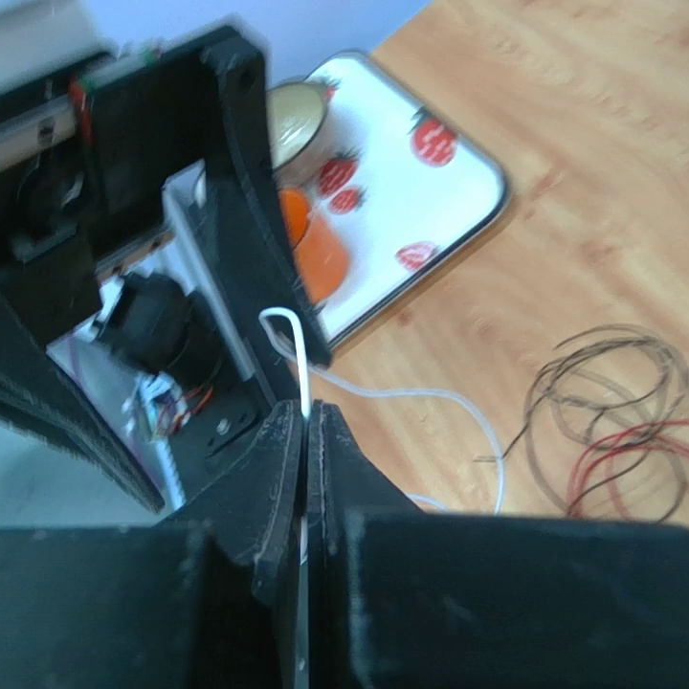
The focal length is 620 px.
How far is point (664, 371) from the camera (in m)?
0.43
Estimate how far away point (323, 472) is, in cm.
9.7
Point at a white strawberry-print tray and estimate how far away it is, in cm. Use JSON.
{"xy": [408, 189], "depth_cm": 62.3}
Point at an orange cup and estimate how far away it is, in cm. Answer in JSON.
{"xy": [322, 259], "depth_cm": 58.2}
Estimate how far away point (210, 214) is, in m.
0.24
